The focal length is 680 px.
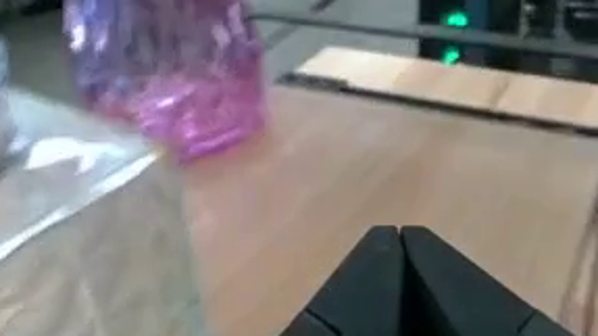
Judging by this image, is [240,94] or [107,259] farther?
[240,94]

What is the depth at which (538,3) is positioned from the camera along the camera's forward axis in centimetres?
248.1

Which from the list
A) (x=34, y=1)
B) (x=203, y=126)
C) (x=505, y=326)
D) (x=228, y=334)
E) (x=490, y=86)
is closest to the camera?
(x=505, y=326)

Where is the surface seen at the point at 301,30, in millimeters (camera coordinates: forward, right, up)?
(3055, 13, 626)

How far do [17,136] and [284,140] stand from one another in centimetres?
13.7

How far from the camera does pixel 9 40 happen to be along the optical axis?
3.175 m

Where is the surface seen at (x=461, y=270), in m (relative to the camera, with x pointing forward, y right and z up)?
(0.086, 0.021, -0.013)

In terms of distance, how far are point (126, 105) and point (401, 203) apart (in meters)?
0.097

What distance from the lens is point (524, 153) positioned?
0.225 m

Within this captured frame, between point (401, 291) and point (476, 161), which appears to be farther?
point (476, 161)

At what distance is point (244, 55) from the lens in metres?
0.246

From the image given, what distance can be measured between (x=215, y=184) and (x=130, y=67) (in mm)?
47

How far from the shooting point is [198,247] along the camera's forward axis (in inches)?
7.76

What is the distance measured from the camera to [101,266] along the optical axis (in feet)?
0.386

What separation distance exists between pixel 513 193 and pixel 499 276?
39mm

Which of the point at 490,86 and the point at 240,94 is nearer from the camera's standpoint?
the point at 240,94

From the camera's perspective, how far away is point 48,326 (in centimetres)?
11.5

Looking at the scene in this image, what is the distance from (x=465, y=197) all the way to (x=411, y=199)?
0.017m

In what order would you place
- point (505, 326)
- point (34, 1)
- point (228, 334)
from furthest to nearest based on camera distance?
1. point (34, 1)
2. point (228, 334)
3. point (505, 326)

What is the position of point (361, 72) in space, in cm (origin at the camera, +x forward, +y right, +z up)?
(62.4, 5.9, 8.9)

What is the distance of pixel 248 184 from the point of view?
0.730 feet

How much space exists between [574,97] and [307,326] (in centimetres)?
54.0

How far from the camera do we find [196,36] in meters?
0.232
